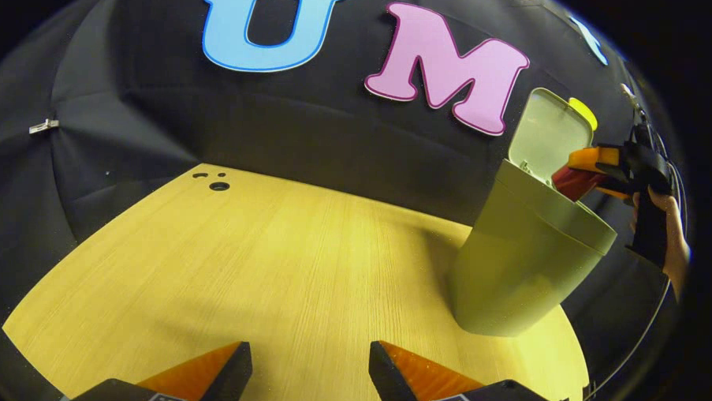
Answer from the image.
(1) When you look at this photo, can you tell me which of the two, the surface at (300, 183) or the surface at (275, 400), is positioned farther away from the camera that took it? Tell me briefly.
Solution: The surface at (300, 183) is deeper.
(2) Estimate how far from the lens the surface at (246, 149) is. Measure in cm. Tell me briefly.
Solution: 61 centimetres.
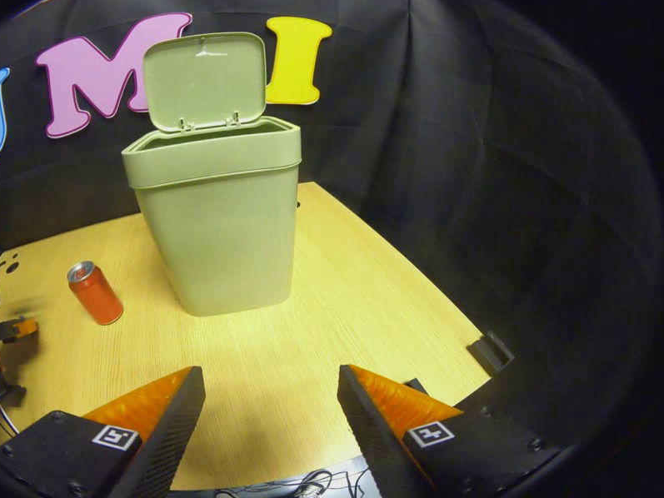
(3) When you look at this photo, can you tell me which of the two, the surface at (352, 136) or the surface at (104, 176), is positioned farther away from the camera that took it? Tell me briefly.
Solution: The surface at (352, 136) is deeper.
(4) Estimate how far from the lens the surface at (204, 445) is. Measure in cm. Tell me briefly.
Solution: 20 centimetres.
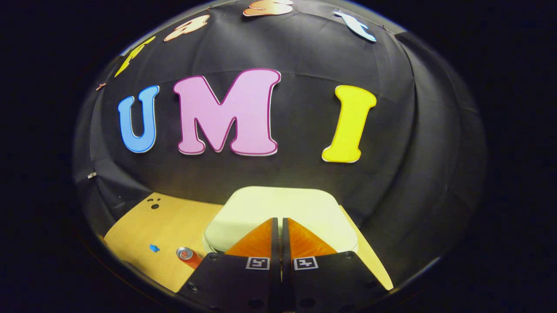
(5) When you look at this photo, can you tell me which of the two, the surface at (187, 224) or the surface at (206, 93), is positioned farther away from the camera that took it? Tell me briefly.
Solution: The surface at (187, 224) is deeper.
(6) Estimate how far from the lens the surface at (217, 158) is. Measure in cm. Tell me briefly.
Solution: 44 centimetres.
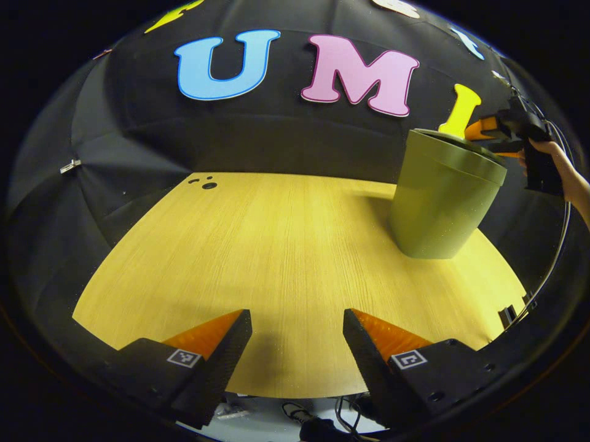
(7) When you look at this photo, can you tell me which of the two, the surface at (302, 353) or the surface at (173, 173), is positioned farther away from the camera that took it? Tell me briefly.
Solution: The surface at (173, 173) is deeper.
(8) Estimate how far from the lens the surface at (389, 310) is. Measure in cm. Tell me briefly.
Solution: 27 centimetres.
